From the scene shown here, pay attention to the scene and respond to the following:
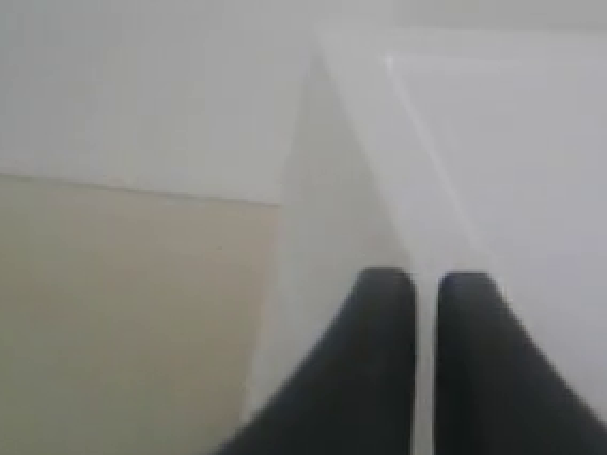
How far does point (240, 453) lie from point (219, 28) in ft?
1.724

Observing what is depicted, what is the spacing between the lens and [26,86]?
614mm

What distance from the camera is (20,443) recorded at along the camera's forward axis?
0.509 meters

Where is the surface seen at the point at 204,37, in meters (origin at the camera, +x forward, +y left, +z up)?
(0.591, 0.056, 0.106)

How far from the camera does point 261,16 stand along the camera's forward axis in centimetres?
57.9

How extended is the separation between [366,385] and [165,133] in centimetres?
55.5

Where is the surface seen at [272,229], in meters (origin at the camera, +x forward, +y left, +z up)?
(0.651, 0.018, -0.001)

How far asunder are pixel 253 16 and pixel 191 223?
0.137m

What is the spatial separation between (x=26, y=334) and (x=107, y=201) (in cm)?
11.7

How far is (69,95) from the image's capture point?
618 millimetres

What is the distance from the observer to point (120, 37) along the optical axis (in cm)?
59.3

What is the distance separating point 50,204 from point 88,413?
16.5 centimetres

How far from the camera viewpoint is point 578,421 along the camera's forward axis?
0.084 meters

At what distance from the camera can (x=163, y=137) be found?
2.084 feet

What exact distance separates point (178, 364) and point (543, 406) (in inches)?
18.87

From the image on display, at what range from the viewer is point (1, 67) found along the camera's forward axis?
1.994ft

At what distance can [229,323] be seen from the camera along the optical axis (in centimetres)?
58.2

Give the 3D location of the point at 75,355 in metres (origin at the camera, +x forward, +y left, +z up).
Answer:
(0.554, 0.111, -0.062)
